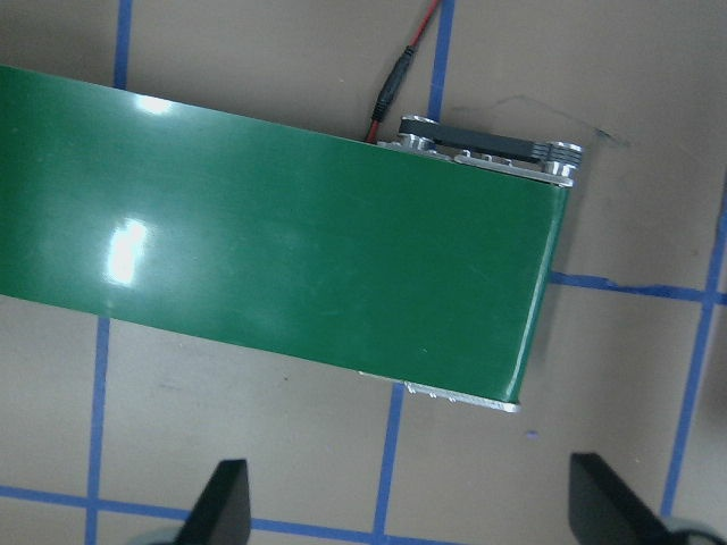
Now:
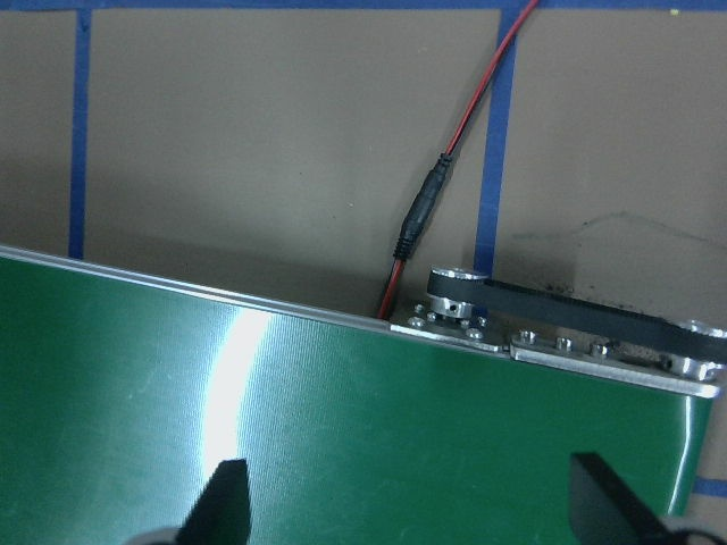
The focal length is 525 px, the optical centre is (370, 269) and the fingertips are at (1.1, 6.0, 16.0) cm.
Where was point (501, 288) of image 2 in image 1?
[448, 126]
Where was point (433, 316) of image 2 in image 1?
[404, 144]
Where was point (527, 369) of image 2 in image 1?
[464, 169]
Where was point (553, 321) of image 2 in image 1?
[480, 145]
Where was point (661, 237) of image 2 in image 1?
[544, 113]
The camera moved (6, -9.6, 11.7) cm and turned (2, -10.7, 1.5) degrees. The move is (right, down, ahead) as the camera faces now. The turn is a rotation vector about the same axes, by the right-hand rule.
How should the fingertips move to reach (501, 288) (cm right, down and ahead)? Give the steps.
Match in image 1: (448, 126)
Lens distortion: small
With the camera's turn undone = (448, 126) rotated by (-2, 10.7, -1.5) degrees = (547, 136)
Parallax in y = 136 - 288 = -152 px
Pixels from centre = 136 - 269 = -133 px
Depth = (focal length × move down - pixels from centre × move ahead) / parallax = (525 × (-9.6) - (-133) × 11.7) / (-152) = (-5040 - (-1556.1)) / (-152) = -3483.9 / (-152) = 22.9 cm
Right of the camera = (x - centre x) × depth / focal length = (501 - 370) × 22.9 / 525 = 5.7 cm
Down from the camera = (y - centre y) × depth / focal length = (288 - 269) × 22.9 / 525 = 0.8 cm
Offset = (right, down, depth) - fingertips = (5.7, 0.8, 22.9) - (1.1, 6.0, 16.0) = (4.6, -5.2, 6.9) cm
Between the fingers? no
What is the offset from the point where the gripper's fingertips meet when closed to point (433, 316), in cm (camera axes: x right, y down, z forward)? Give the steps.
Match in image 1: (404, 144)
Lens distortion: small
With the camera's turn undone = (404, 144) rotated by (-2, 10.7, -1.5) degrees = (501, 158)
Parallax in y = 158 - 316 = -158 px
Pixels from centre = 158 - 269 = -111 px
Depth = (focal length × move down - pixels from centre × move ahead) / parallax = (525 × (-9.6) - (-111) × 11.7) / (-158) = (-5040 - (-1298.7)) / (-158) = -3741.3 / (-158) = 23.7 cm
Right of the camera = (x - centre x) × depth / focal length = (433 - 370) × 23.7 / 525 = 2.8 cm
Down from the camera = (y - centre y) × depth / focal length = (316 - 269) × 23.7 / 525 = 2.1 cm
Offset = (right, down, depth) - fingertips = (2.8, 2.1, 23.7) - (1.1, 6.0, 16.0) = (1.7, -3.9, 7.7) cm
Between the fingers? no
